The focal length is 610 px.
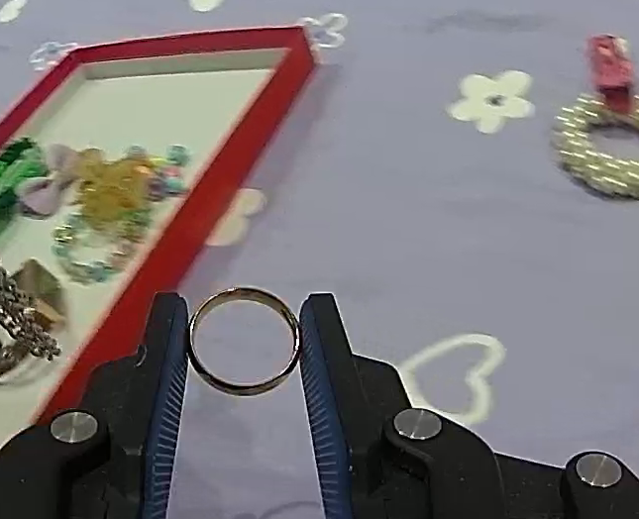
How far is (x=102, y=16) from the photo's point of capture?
0.48 meters

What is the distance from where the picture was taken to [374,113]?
1.025 feet

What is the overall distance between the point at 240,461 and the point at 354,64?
23.4 centimetres

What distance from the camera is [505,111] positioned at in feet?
0.93

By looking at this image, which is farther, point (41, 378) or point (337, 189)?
point (337, 189)

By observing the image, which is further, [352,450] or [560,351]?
[560,351]

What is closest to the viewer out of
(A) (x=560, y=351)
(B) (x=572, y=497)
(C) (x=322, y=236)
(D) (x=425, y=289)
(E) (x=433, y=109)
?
(B) (x=572, y=497)

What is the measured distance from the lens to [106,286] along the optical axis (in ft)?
0.93

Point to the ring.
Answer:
(246, 343)

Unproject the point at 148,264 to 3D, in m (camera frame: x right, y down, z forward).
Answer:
(-0.073, 0.003, 0.254)

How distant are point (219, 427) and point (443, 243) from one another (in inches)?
4.53

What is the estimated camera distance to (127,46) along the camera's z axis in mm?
412

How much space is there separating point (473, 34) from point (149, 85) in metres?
0.23

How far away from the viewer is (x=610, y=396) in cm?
18.8

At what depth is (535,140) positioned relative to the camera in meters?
0.27

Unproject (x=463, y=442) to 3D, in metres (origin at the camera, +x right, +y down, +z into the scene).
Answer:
(0.021, 0.027, 0.085)

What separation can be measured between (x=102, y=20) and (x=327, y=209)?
333 mm

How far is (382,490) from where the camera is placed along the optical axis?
0.08 metres
